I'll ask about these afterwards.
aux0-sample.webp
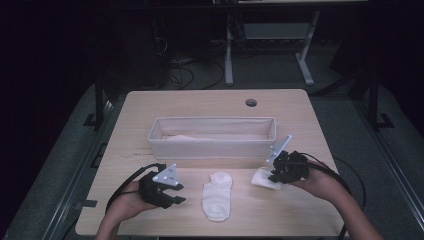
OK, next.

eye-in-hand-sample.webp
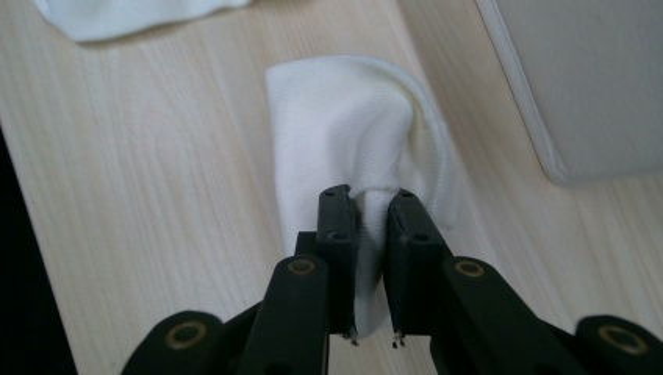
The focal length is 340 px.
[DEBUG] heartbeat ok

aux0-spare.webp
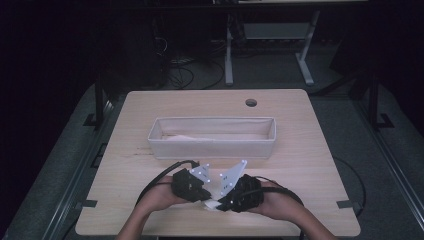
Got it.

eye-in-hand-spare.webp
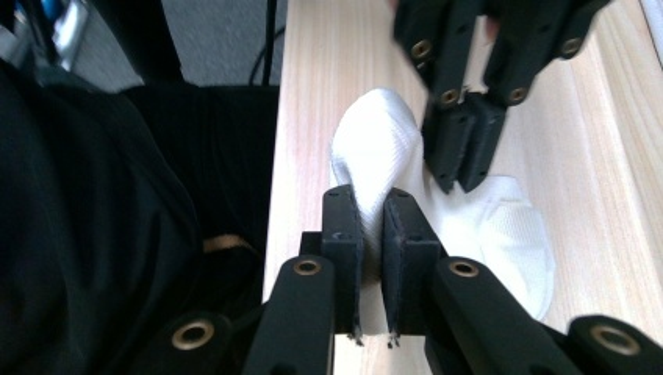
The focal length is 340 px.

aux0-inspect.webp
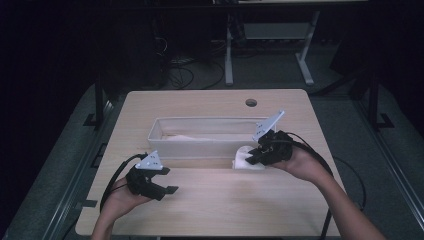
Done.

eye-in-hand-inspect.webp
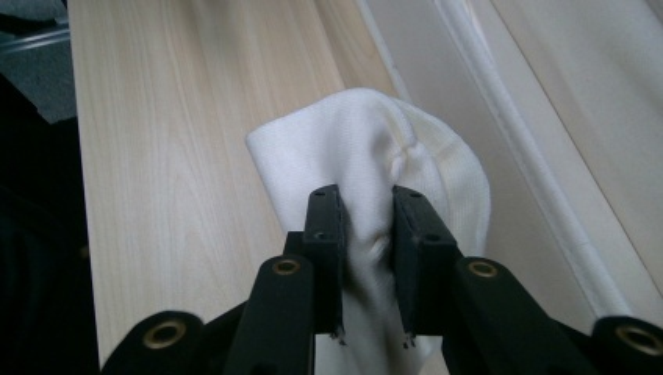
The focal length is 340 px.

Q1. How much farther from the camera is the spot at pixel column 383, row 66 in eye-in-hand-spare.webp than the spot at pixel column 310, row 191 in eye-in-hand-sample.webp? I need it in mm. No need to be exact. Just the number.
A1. 107

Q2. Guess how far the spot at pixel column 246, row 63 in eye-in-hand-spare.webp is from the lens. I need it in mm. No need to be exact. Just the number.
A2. 1017

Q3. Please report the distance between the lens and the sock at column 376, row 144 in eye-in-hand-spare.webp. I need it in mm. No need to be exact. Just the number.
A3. 101

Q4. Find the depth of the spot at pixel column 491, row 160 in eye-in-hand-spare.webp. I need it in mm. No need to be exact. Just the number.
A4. 148

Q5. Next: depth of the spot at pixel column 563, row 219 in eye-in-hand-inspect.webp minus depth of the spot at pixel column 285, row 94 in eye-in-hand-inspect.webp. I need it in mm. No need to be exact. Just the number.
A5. -137

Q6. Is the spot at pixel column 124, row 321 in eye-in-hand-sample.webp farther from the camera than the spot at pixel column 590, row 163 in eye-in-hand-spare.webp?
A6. no

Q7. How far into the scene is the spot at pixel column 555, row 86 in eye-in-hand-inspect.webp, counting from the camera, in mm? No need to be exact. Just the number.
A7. 237

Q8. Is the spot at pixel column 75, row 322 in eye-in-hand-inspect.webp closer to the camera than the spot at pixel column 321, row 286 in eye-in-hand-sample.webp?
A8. no

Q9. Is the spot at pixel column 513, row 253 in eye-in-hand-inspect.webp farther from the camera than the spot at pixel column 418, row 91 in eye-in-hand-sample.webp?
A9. yes

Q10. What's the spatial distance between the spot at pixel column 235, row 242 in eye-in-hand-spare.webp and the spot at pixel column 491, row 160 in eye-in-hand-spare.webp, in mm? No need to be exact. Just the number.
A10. 225

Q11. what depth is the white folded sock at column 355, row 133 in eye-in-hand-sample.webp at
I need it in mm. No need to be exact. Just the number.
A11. 113

